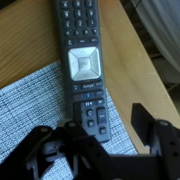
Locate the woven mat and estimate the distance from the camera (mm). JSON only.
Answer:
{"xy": [18, 112], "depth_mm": 203}

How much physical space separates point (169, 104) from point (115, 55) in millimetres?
106

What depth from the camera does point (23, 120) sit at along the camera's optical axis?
20.6 cm

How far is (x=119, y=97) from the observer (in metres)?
0.24

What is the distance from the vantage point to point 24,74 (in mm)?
201

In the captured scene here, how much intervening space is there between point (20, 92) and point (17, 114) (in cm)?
2.6

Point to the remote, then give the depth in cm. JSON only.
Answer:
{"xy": [84, 63], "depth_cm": 19.6}

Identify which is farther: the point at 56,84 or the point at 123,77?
the point at 123,77

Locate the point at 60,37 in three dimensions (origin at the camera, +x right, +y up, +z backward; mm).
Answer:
(-31, 54, -187)

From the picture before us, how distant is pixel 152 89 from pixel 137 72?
0.03 meters

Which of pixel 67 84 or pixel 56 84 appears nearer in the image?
pixel 67 84

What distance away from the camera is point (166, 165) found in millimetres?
81

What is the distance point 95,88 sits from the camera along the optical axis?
20.2cm

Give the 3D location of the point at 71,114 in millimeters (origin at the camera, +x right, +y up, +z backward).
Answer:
(-20, -26, -199)

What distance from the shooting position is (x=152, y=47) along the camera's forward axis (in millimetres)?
672

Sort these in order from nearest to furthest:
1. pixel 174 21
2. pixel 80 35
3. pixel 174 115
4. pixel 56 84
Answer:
pixel 80 35, pixel 56 84, pixel 174 115, pixel 174 21

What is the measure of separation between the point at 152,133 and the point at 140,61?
0.14 meters

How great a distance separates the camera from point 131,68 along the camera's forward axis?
9.63 inches

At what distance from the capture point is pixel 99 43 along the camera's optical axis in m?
0.20
